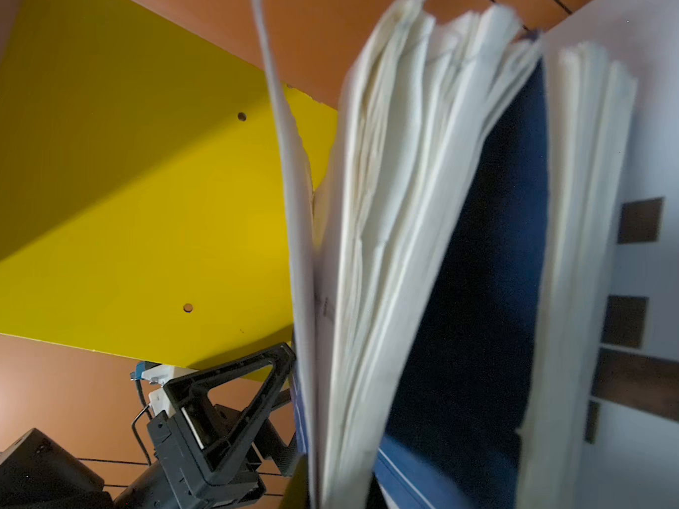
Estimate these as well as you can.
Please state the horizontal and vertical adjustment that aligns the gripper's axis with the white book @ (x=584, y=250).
right: 61 millimetres, then up: 58 millimetres
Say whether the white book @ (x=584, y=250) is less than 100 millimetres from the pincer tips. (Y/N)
Y
